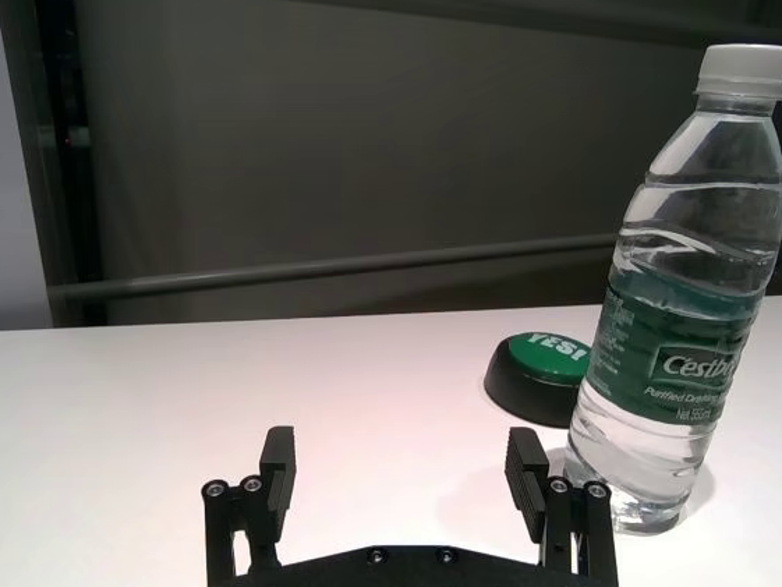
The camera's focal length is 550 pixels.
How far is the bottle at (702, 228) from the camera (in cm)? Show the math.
True span: about 22.6 cm
Edge pixels: (625, 530), (749, 45)
Span in pixels = sqrt((749 - 625)^2 + (530 - 45)^2) = 501 px
Distance = focal length * true span / span in pixels = 550 * 22.6 / 501 = 24.8 cm
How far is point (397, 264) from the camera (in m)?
0.808
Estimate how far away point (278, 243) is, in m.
0.943
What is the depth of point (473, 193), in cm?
104.9
